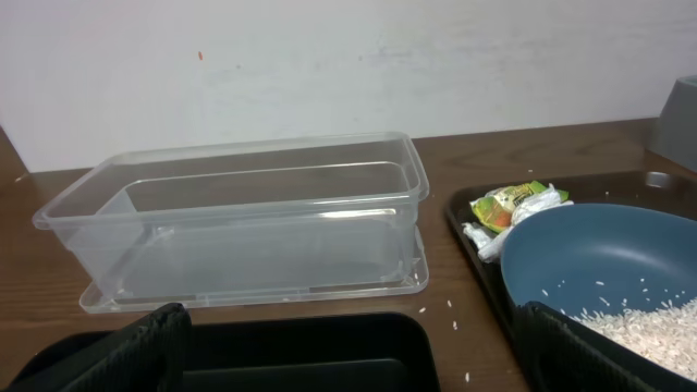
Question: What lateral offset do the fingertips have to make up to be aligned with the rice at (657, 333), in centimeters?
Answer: 22.3 cm to the right.

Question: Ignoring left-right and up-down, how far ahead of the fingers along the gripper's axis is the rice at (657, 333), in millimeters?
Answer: ~115 mm.

